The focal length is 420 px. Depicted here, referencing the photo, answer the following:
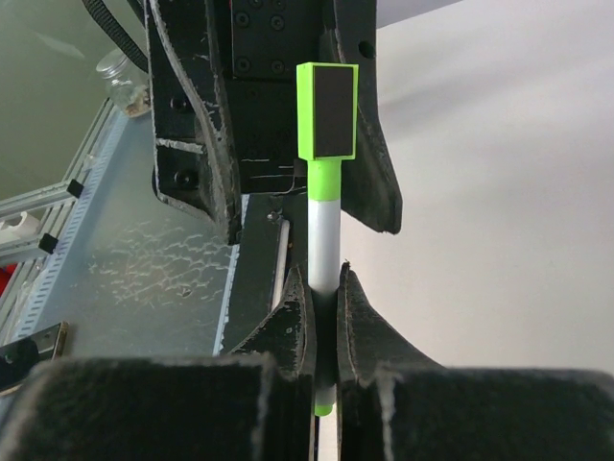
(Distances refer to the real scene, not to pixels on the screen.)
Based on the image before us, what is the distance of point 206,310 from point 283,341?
0.450 metres

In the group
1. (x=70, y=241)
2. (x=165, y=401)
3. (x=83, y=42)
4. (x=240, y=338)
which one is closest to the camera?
(x=165, y=401)

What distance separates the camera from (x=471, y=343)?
36.6 cm

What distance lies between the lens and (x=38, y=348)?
0.582 meters

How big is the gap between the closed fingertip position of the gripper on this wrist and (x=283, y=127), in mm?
78

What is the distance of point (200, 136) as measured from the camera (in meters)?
0.171

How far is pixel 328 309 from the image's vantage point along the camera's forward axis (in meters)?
0.104

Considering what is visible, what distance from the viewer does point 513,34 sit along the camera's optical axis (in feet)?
1.851

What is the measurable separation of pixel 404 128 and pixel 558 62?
8.19 inches

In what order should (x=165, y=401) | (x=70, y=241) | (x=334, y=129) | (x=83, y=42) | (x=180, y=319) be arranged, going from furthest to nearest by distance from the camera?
(x=83, y=42) > (x=70, y=241) > (x=180, y=319) > (x=334, y=129) > (x=165, y=401)

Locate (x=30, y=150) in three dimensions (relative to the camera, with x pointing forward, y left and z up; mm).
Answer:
(1651, 1065, 309)

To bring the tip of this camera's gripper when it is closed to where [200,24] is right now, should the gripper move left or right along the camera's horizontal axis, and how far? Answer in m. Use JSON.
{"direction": "left", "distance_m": 0.046}

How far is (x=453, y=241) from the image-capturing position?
0.429 m

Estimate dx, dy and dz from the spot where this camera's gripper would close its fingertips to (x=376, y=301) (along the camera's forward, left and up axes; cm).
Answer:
(28.0, -6.6, -5.7)

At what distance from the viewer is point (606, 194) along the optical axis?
0.386 m

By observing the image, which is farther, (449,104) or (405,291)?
(449,104)

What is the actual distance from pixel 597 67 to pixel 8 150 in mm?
1874

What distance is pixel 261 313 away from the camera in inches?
18.78

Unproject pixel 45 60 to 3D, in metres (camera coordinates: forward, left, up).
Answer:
(1.579, 0.965, 0.627)

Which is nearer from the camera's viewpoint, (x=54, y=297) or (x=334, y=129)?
(x=334, y=129)

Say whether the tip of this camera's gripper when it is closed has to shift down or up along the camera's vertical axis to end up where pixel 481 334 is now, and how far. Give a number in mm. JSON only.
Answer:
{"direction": "down", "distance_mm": 78}

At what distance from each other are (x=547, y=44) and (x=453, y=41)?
133 millimetres

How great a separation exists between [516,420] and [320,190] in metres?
0.084

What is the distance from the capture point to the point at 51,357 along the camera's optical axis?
0.561 m

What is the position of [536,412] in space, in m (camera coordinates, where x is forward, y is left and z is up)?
(0.031, -0.018, -0.014)

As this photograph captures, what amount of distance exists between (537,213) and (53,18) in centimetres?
179.5

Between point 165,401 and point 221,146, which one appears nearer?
point 165,401
